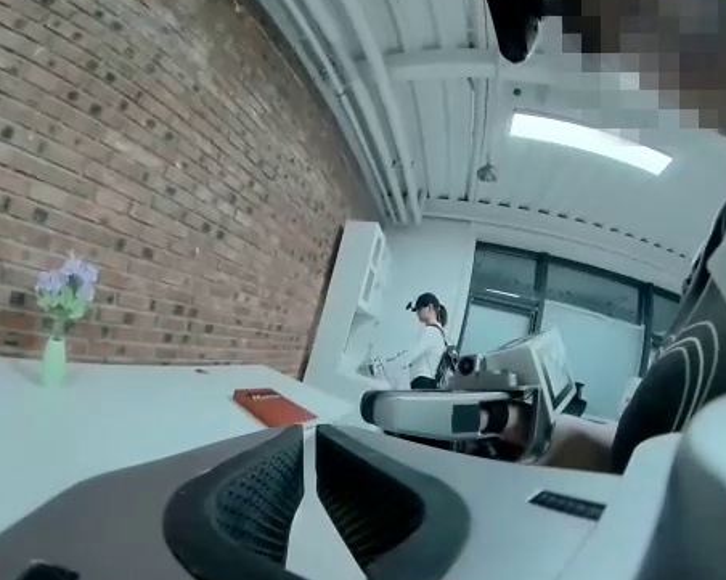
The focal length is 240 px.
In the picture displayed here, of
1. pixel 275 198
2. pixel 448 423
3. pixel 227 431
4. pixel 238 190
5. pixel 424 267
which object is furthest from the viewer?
pixel 424 267

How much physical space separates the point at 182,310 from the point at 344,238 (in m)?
1.49

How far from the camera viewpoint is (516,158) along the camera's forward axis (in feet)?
7.42

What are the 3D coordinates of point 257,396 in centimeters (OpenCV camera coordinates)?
(-36.2, 37.9, 75.5)

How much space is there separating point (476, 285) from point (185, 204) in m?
3.48

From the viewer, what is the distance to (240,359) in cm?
122.2

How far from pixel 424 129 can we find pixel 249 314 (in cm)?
236.1

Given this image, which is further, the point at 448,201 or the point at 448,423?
the point at 448,201

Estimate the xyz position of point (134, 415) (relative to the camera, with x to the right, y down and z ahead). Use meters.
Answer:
(-0.549, 0.310, 0.384)

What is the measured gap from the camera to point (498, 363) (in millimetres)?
206

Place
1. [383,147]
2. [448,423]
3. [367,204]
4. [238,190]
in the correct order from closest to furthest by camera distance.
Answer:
[448,423] → [238,190] → [383,147] → [367,204]

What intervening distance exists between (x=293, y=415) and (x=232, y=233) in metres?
0.87

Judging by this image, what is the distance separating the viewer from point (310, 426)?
0.72 meters

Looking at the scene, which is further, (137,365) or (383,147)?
(383,147)

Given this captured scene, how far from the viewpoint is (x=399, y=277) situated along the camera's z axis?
128.99 inches

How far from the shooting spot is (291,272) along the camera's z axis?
1576 mm

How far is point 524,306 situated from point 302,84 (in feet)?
11.56

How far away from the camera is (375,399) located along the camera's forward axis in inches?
6.35

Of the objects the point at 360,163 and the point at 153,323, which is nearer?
the point at 153,323

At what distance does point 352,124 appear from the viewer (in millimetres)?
1801

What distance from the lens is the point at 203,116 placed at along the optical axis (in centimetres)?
75.4

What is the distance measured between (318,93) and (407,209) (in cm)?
188.1

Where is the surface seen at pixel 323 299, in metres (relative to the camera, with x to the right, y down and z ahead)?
(-0.343, 0.084, 2.125)
